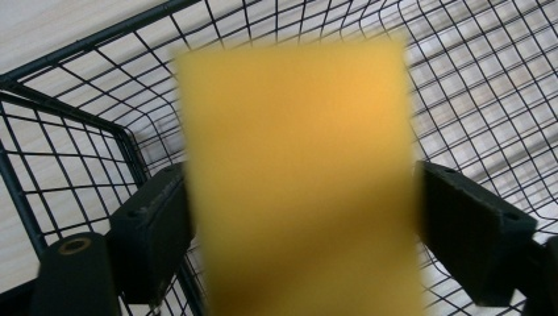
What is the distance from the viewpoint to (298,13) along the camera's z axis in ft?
0.55

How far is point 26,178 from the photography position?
0.517 feet

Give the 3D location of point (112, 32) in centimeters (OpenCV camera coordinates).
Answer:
(-5.1, -3.9, 8.7)

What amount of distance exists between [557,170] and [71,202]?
276 mm

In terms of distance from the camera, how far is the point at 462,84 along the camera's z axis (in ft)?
0.54

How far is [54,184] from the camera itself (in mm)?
158

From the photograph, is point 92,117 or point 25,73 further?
point 92,117

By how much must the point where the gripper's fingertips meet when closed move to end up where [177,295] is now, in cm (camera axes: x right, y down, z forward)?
(-6.5, 6.7, 4.0)

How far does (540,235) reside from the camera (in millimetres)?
160

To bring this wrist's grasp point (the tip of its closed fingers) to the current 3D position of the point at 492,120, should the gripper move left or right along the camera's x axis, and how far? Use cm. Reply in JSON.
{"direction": "right", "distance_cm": 11.5}

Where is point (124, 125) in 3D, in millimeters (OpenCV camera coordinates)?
(-87, -18, 159)

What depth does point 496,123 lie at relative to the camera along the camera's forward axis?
164 mm

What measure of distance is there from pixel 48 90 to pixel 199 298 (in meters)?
0.14

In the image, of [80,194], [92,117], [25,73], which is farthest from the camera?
[80,194]

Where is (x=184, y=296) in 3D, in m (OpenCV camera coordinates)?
(-0.051, 0.075, 0.153)

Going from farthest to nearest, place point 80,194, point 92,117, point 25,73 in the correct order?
point 80,194
point 92,117
point 25,73

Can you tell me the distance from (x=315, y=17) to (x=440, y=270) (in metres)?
0.16

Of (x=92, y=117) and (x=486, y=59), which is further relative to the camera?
(x=486, y=59)

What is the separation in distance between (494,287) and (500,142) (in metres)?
0.13

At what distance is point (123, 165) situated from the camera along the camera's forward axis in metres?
0.16

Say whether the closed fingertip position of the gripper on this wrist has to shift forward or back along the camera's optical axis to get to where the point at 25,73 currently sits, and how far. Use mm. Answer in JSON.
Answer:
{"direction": "back", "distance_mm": 28}

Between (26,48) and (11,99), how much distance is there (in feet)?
0.34

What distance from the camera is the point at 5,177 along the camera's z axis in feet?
0.26

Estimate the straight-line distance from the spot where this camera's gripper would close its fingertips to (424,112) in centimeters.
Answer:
9.6

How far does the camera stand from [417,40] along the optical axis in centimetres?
16.7

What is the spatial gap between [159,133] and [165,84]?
1.10 inches

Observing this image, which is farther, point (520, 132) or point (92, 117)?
point (520, 132)
